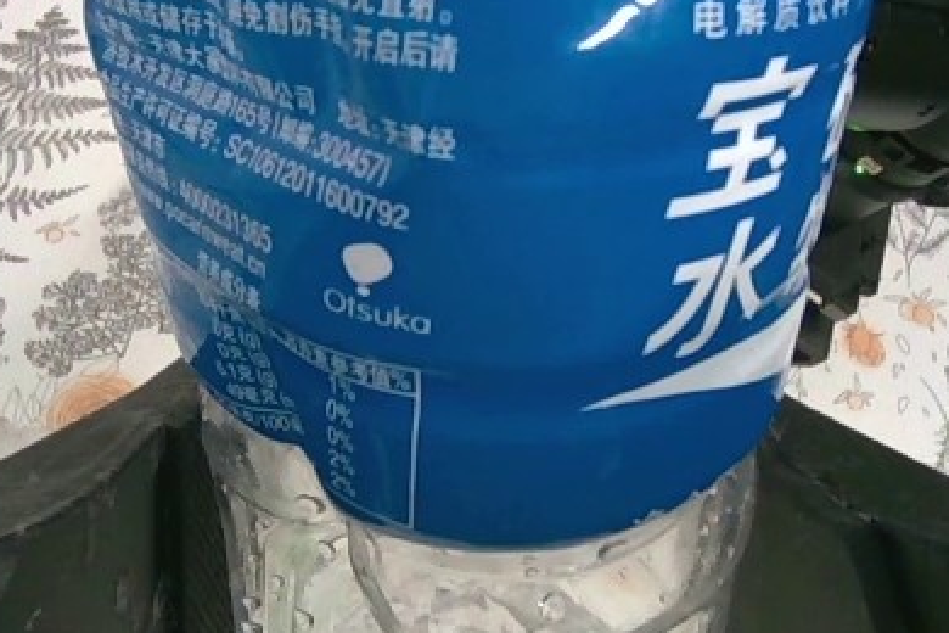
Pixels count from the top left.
What is the distance that the fingertips are from the blue label seen at (470, 118)?
That's about 9.5 centimeters.

